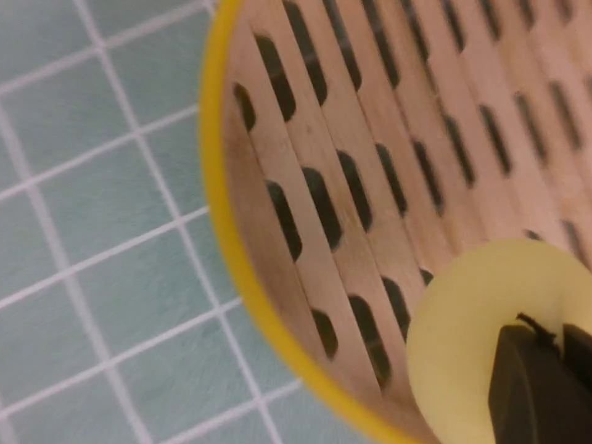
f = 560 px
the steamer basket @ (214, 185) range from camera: 17 cm
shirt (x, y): can't see any shirt
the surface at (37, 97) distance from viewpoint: 24 cm
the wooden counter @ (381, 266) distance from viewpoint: wooden counter not found
